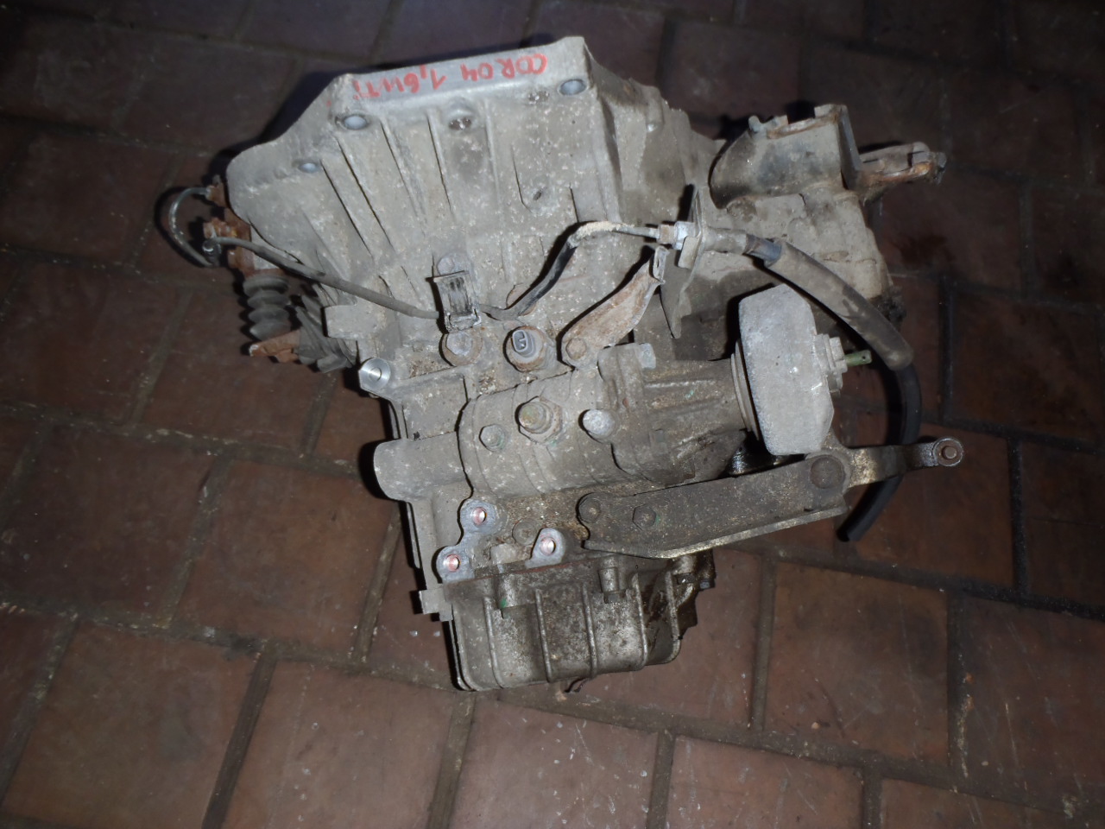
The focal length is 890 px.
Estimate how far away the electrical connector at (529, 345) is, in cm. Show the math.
Opposite edges: (526, 325), (526, 371)
Physical size ≈ 2.9 cm
Size in the image = 371 − 325 = 46 px
Distance = focal length × physical size ÷ size in the image = 890 × 2.9 ÷ 46 = 56.1 cm
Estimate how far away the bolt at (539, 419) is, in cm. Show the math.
Opposite edges: (516, 419), (563, 419)
Physical size ≈ 2.9 cm
Size in the image = 563 − 516 = 47 px
Distance = focal length × physical size ÷ size in the image = 890 × 2.9 ÷ 47 = 54.9 cm
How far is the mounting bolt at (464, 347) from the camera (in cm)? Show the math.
Opposite edges: (440, 346), (481, 346)
Physical size ≈ 2.6 cm
Size in the image = 481 − 440 = 41 px
Distance = focal length × physical size ÷ size in the image = 890 × 2.6 ÷ 41 = 56.4 cm
